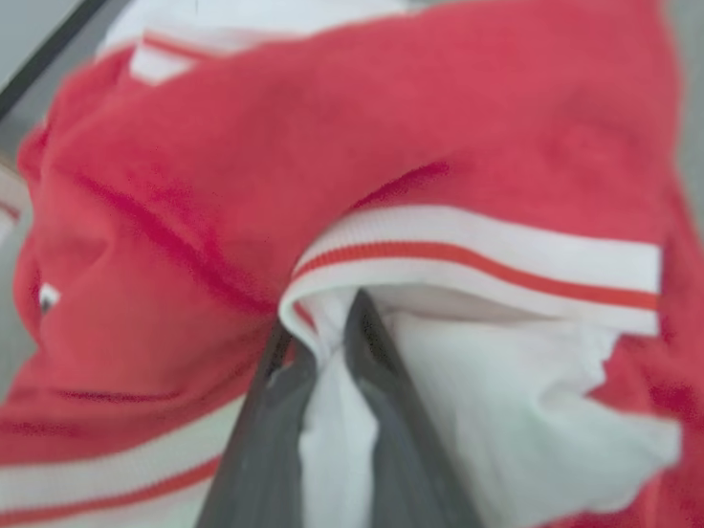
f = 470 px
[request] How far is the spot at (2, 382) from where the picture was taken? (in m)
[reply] 0.146 m
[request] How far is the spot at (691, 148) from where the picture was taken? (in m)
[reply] 0.170 m
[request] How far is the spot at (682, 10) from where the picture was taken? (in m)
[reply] 0.194 m
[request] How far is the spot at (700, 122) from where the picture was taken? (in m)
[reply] 0.174 m
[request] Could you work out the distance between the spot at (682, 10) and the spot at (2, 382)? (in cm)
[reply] 29.6 cm
